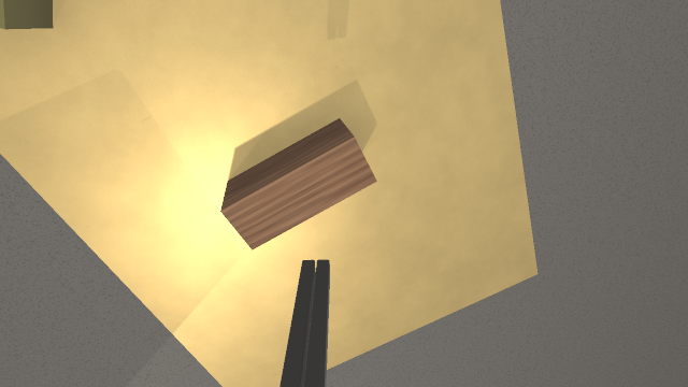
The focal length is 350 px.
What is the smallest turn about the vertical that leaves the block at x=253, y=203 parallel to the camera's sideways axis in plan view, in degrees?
About 27 deg.
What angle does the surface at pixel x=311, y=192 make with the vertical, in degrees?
About 90 deg.
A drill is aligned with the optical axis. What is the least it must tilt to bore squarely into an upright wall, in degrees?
About 62 deg.
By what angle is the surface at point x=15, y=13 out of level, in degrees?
About 90 deg.
